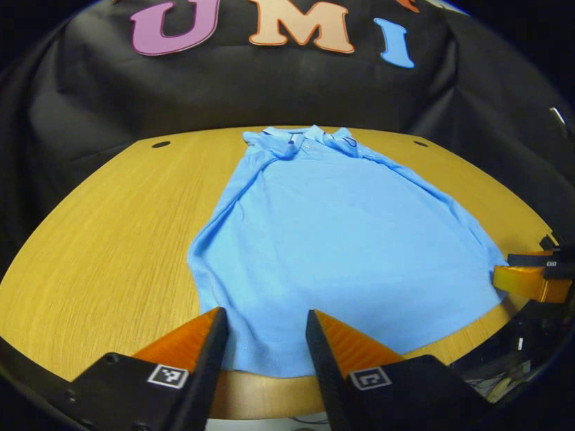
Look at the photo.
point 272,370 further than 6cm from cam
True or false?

True

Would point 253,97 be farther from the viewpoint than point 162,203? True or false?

True

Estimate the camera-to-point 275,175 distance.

Around 33.4cm

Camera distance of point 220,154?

Around 43.1cm

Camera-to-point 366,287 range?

Around 17.0cm

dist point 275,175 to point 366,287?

Around 22.9cm

